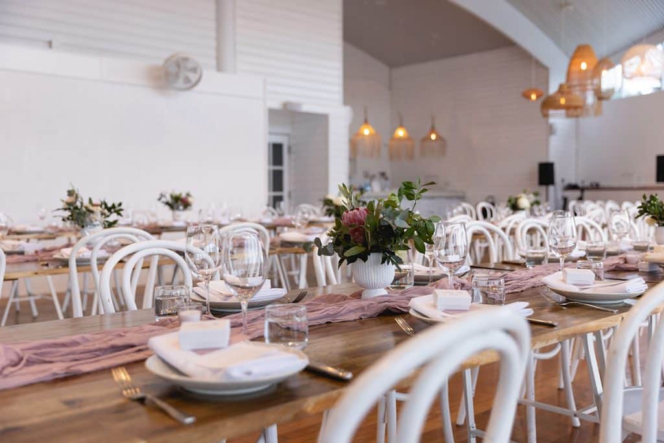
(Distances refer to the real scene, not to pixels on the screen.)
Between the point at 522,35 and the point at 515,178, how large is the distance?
2.75 m

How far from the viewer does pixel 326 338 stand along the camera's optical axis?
5.14 ft

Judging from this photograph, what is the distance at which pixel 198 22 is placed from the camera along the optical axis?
9414 mm

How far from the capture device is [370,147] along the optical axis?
1136 cm

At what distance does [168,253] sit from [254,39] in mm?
8008

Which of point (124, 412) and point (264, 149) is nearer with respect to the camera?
point (124, 412)

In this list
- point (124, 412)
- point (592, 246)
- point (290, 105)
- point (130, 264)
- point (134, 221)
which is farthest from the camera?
point (290, 105)

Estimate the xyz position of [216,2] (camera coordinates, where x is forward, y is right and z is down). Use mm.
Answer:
(9602, -1663, -3150)

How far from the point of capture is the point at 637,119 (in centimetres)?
1225

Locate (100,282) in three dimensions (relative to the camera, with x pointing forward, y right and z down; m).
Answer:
(2.12, -0.73, 0.19)

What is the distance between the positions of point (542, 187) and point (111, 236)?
1065 centimetres

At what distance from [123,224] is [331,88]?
563 centimetres

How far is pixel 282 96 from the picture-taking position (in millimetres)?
10344

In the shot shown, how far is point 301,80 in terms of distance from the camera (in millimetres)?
10609

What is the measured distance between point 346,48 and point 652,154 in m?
6.48

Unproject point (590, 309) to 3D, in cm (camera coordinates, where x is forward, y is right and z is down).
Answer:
(191, 74, 25)

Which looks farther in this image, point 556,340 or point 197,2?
point 197,2

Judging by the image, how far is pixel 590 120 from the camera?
13070 mm

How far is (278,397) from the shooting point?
114cm

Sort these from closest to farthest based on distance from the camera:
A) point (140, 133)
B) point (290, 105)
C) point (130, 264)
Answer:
1. point (130, 264)
2. point (140, 133)
3. point (290, 105)

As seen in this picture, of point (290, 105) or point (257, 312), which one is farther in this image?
point (290, 105)

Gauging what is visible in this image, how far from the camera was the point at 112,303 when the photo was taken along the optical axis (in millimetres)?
2203

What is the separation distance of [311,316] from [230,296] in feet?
1.03
